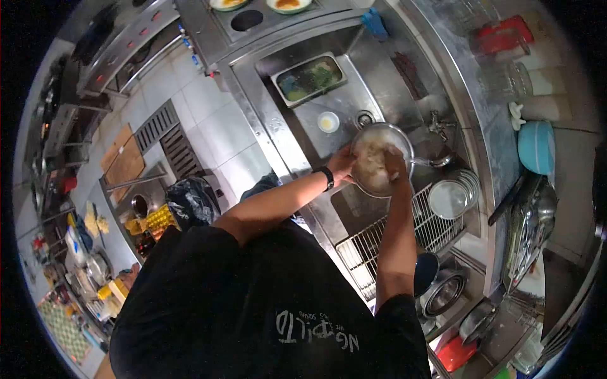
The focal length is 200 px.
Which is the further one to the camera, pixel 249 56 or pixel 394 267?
pixel 249 56

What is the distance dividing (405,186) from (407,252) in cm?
17.5

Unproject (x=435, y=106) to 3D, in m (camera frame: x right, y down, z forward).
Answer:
(0.470, -0.314, 0.567)

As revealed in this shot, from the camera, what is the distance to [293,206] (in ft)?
1.432

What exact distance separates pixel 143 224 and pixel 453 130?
1.938 metres

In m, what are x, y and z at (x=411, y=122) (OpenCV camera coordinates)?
(0.419, -0.283, 0.691)

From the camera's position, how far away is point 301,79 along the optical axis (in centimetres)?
78.1

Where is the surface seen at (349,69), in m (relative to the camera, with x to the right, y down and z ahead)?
(0.202, -0.616, 0.839)

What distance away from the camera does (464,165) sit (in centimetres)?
68.7

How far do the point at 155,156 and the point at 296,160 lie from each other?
74.92 inches

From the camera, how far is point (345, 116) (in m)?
0.894

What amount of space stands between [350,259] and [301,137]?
57.0cm

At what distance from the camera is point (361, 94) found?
34.65 inches

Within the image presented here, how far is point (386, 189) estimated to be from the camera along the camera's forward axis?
581mm

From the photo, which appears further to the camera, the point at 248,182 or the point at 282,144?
the point at 248,182

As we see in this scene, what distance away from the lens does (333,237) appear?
2.211 ft

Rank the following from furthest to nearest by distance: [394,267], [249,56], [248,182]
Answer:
1. [248,182]
2. [249,56]
3. [394,267]

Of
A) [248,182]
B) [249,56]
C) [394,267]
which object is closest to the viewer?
[394,267]

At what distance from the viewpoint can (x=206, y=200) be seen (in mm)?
987

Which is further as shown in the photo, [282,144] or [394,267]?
[282,144]

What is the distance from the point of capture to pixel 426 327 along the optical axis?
0.902 metres

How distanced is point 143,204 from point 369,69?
167.2cm

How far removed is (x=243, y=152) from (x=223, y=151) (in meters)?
0.168
